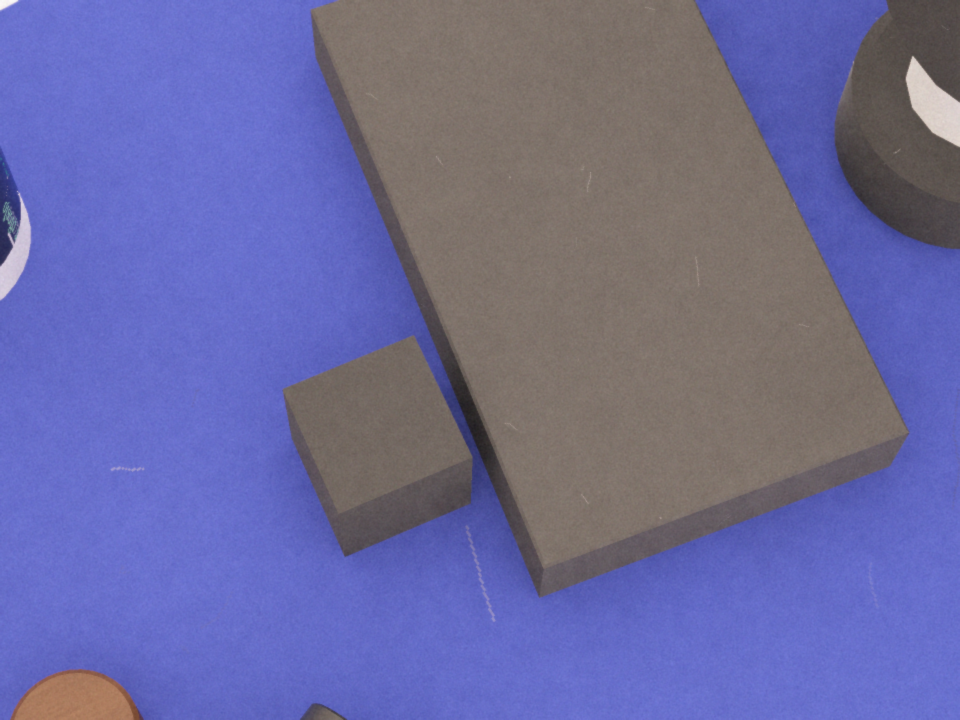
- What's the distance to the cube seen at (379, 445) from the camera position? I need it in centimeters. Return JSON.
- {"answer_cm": 53.3}
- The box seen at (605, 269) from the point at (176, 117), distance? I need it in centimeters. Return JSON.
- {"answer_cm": 13.7}
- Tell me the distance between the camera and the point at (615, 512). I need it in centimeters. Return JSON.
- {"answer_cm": 53.6}
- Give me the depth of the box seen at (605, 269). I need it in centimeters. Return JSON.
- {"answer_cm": 56.2}
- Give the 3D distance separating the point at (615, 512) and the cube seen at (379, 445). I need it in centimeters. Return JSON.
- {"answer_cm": 6.2}
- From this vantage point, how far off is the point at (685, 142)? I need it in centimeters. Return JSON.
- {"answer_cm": 57.7}
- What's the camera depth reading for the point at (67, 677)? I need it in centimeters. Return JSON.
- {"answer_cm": 52.4}
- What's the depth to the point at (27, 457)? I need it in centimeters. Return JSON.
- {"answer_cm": 56.8}
